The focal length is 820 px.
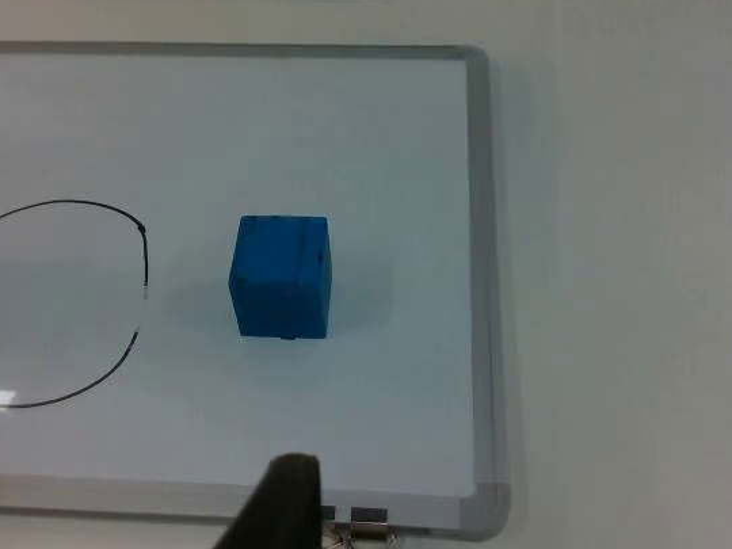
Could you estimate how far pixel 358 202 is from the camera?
0.537 meters

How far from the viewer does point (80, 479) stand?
1.366 ft

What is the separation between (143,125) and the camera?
59.7 cm

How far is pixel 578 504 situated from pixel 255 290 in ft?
0.637

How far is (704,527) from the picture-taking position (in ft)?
1.290

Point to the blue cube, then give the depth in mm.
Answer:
(279, 277), 430 mm

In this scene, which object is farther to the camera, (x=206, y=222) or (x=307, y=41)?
(x=307, y=41)

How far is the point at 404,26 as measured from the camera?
0.675 metres

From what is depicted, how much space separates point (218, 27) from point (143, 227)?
0.763 ft

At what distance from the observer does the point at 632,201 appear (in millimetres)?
535

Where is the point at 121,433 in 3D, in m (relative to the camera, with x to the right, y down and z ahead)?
(-0.128, 0.083, 0.433)

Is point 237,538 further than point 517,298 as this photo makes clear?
No

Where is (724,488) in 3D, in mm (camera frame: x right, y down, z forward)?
(174, 104, 406)

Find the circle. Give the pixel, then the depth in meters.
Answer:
(31, 302), 0.493 meters

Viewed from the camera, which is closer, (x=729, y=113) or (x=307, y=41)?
(x=729, y=113)

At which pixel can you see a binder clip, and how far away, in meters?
[365, 542], 0.395 meters

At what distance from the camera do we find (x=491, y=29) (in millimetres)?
667

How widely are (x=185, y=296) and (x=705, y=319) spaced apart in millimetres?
300

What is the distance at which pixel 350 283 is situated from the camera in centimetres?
49.3

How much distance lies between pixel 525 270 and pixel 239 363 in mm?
180
